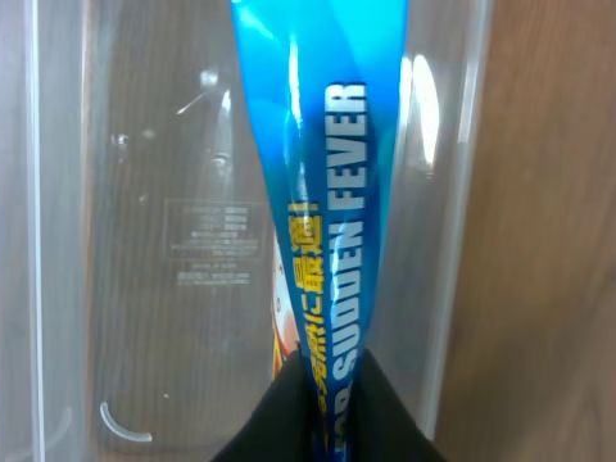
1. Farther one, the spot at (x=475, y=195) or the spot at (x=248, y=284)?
the spot at (x=475, y=195)
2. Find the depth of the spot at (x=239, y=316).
8.7 inches
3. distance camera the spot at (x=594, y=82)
11.0 inches
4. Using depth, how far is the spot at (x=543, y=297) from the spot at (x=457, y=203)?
4.3 inches
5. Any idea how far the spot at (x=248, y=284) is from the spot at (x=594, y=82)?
10.7 inches
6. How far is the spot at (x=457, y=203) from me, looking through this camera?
10.0 inches
